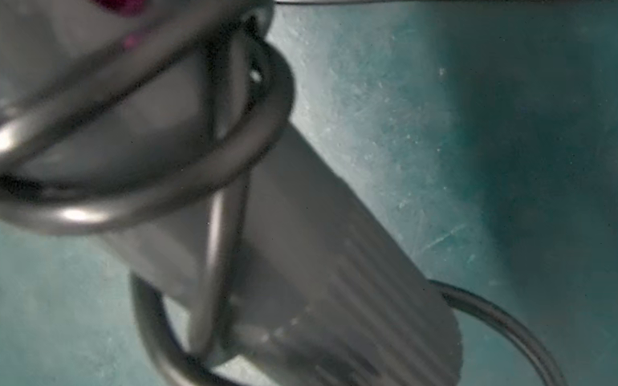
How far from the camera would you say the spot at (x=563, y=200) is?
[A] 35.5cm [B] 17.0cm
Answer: B
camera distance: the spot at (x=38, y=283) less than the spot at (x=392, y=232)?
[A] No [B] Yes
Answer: A
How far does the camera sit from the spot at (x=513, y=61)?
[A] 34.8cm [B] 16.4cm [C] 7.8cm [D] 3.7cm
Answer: B
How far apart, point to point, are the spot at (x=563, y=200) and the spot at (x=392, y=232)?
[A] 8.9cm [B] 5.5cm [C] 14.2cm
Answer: B
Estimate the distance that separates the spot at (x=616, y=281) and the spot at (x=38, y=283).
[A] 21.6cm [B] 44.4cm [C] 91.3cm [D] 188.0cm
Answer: A
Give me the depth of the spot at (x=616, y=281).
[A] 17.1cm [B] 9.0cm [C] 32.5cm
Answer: A
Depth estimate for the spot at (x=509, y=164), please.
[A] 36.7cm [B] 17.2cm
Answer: B
